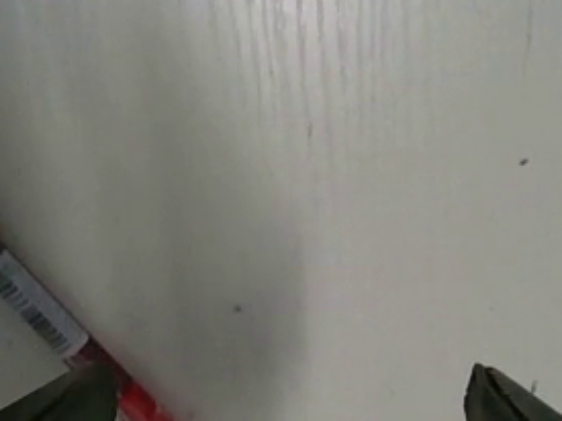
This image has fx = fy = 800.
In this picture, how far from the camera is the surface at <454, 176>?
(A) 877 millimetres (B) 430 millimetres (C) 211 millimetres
(C)
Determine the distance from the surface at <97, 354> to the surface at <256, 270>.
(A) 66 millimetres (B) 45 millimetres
(B)
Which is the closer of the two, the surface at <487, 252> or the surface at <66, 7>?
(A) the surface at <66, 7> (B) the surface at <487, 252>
(A)
